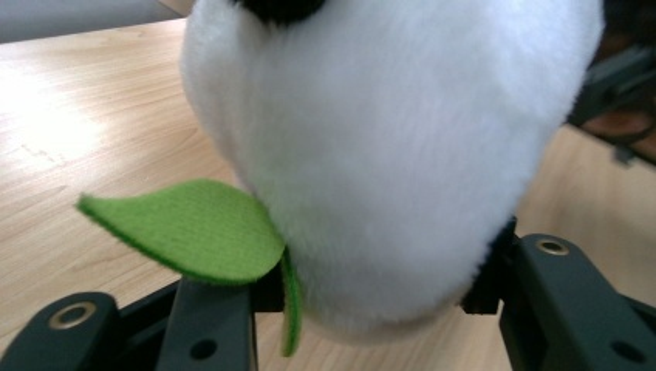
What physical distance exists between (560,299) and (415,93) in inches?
1.80

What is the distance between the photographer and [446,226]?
0.258ft

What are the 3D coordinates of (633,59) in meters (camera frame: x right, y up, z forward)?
(0.145, 0.060, 0.158)

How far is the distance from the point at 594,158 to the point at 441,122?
1.487 ft

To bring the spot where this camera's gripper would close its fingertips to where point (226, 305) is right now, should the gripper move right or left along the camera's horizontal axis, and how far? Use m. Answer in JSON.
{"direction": "left", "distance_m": 0.028}

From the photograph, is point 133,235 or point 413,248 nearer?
point 133,235

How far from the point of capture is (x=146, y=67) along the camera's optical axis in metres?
0.317

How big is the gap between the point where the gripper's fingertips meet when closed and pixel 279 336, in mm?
104

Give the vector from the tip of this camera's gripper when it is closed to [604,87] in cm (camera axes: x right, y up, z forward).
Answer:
(11.8, 4.8, 4.3)

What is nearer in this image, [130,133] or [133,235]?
[133,235]

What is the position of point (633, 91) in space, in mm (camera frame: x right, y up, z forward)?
(146, 45, 159)

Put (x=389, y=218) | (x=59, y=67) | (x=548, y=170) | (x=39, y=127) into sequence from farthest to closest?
(x=548, y=170), (x=59, y=67), (x=39, y=127), (x=389, y=218)

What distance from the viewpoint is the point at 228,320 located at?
0.057 m

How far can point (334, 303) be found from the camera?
0.292ft

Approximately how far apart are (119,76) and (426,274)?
1.056 ft

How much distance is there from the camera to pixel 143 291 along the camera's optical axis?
17.3cm

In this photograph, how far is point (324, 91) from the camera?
0.070 m

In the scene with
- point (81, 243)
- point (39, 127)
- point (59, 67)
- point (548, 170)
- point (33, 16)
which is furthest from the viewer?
point (33, 16)

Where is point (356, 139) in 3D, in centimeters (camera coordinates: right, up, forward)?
(0.6, 1.0, 7.1)

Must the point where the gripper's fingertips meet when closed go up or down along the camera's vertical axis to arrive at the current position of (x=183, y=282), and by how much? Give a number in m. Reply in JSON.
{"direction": "down", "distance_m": 0.018}

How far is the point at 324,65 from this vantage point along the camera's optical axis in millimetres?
69

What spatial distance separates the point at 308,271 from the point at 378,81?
4.3 cm

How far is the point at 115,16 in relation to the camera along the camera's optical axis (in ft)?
4.910

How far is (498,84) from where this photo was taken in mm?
69

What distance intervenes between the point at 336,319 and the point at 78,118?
26.0 cm

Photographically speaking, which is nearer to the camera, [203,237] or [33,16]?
[203,237]
